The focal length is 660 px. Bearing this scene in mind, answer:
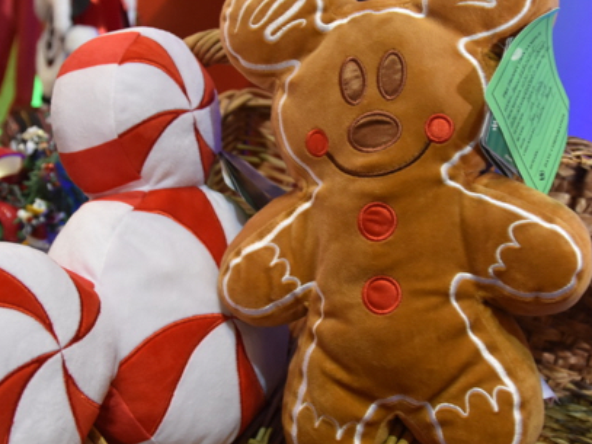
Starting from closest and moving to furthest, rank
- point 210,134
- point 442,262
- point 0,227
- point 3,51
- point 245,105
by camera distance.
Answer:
point 442,262 < point 210,134 < point 245,105 < point 0,227 < point 3,51

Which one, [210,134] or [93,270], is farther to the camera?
[210,134]

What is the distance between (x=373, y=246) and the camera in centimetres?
58

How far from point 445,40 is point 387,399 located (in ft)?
1.05

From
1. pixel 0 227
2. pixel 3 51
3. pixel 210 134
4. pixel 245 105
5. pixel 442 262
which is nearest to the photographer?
pixel 442 262

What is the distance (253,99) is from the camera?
2.91 feet

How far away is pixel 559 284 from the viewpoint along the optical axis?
52 centimetres

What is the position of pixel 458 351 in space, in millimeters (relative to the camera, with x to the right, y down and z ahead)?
(140, 111, 565)

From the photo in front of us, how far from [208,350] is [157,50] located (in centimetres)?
31

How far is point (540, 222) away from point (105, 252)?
0.38 metres

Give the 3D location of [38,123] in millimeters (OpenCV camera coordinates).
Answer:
(-494, -189, 1290)

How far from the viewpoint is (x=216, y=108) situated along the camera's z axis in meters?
0.75

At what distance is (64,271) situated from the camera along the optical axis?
564mm

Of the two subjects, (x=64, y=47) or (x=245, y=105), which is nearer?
(x=245, y=105)

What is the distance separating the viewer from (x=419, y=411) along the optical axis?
595 millimetres

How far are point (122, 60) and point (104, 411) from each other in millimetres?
332

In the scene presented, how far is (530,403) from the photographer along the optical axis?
55 cm

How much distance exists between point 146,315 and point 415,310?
0.80 feet

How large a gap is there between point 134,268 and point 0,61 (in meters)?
1.32

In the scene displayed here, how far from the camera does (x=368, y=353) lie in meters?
0.58

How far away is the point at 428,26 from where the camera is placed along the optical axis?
0.56 metres

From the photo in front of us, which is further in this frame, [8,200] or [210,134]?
[8,200]

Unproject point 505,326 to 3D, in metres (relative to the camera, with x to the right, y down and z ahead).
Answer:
(0.19, 0.09, 0.58)
